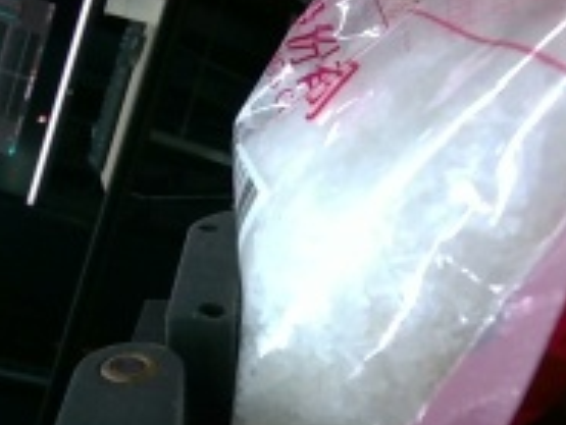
(1) Say whether the point at (x=87, y=236) is located less than 4 m from the camera that shot this. Write 1 for yes and 0 for no.
Solution: 1
(2) Say whether the pink plastic bag at (x=484, y=252) is located less than 0.1 m from the camera that shot this. Write 1 for yes and 0 for no.
Solution: 1
(3) Say whether the point at (x=261, y=325) is located less than 0.2 m from the camera that shot this. Write 1 for yes and 0 for no.
Solution: 1
